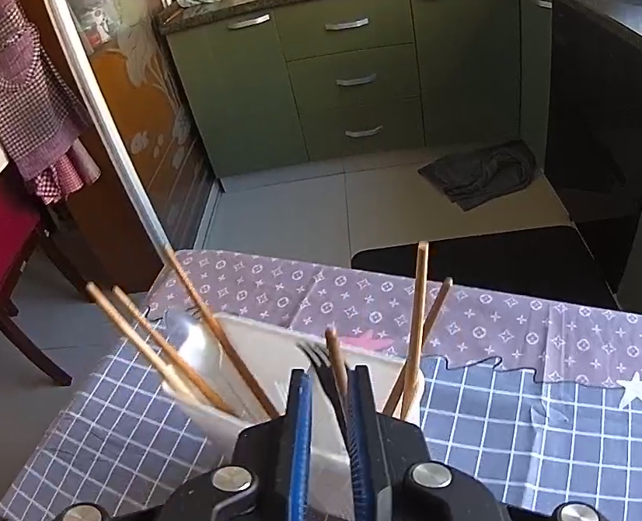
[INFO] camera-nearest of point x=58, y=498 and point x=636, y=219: Point x=58, y=498
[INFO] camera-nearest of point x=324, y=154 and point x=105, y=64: Point x=105, y=64
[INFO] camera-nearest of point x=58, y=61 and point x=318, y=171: Point x=58, y=61
